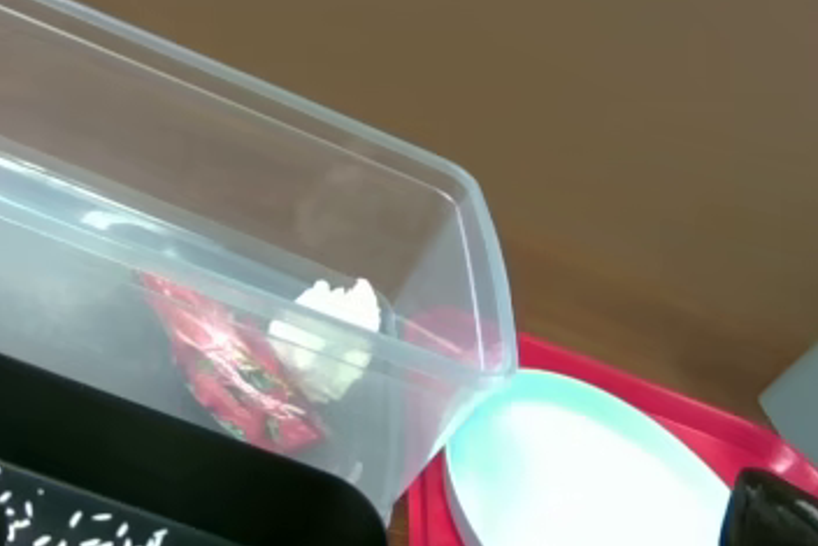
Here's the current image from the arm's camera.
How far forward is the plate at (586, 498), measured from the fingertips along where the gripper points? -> roughly 215 millimeters
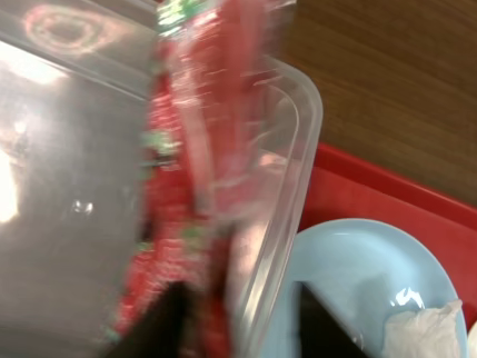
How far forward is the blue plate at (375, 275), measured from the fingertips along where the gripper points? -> roughly 139 millimeters
